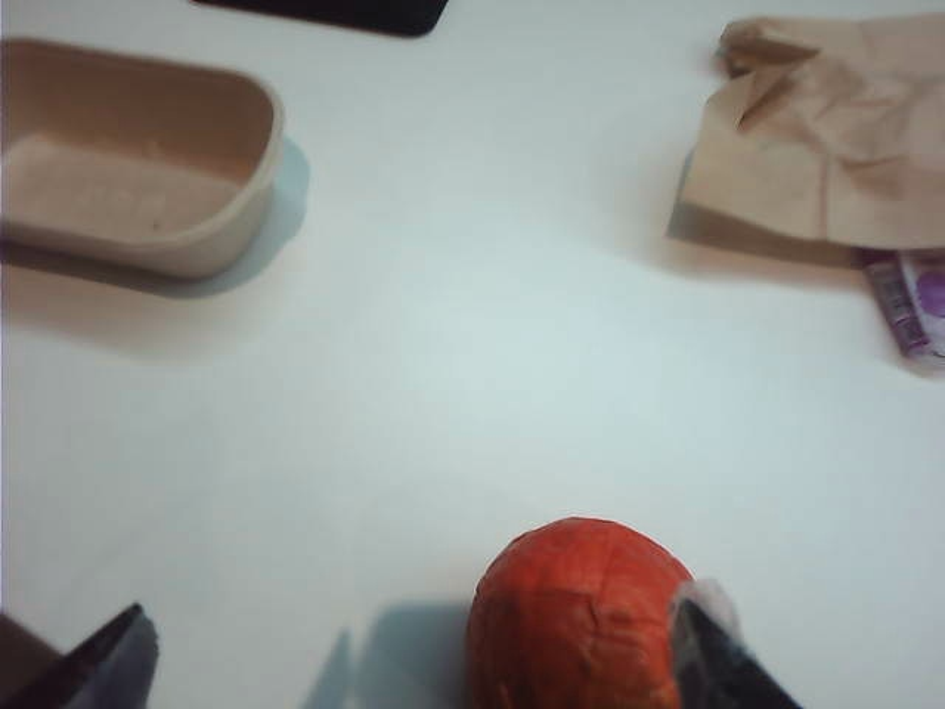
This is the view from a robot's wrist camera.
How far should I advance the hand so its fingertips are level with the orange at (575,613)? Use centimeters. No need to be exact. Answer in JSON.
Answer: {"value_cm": 6}
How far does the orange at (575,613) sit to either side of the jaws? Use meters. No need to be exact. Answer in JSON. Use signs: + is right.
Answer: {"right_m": 0.03}
